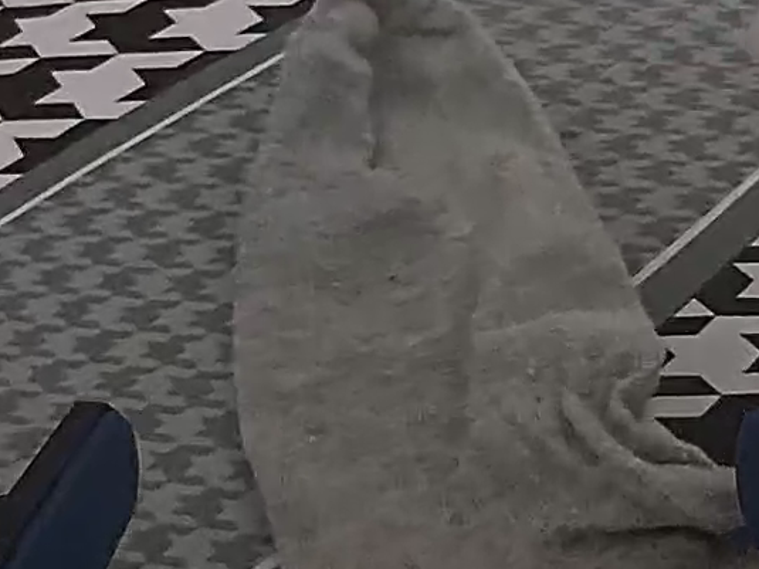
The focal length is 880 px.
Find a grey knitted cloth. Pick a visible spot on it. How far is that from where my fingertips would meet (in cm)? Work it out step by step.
Where the fingertips would meet: at (431, 397), depth ~ 13.1 cm
Grey knitted cloth: at (485, 518), depth ~ 12.5 cm
Ahead = object depth - fingertip depth = 12.5 - 13.1 = -0.6 cm
Right of the fingertips ~ 0.8 cm
Down from the fingertips ~ 1.8 cm
Straight-line distance = sqrt(ahead**2 + right**2 + down**2) = sqrt((-0.6)**2 + 0.8**2 + 1.8**2) = 2.1 cm
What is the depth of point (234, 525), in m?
0.136
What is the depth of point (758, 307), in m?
0.158
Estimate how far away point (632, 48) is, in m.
0.209
